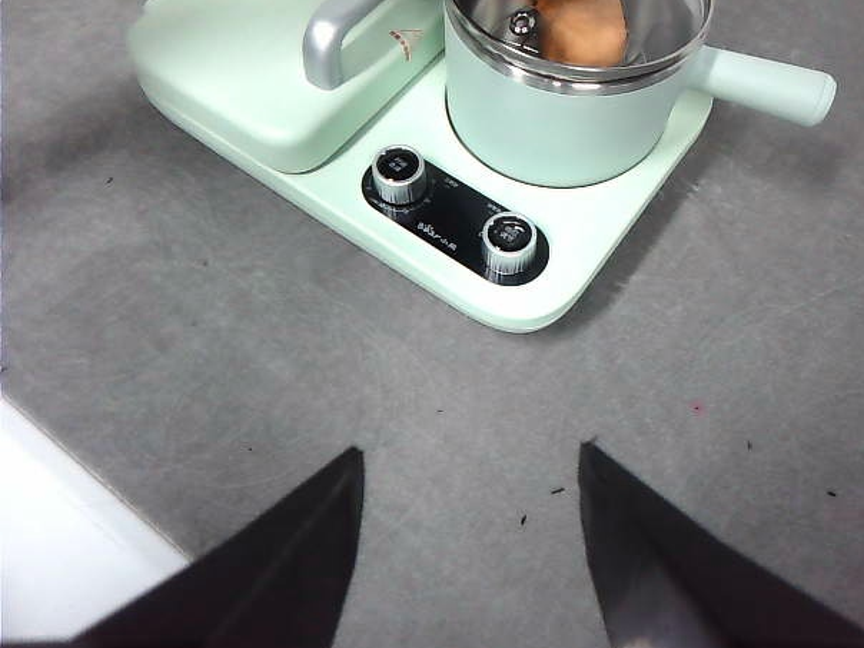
If only the gripper can be moved, which way, left or right, should it go in the camera image to line up with the lid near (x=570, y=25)?
Right

Imagine arms parked at each side of the frame. Which arm, left or right, would need to stretch more to reach the lid?
Left

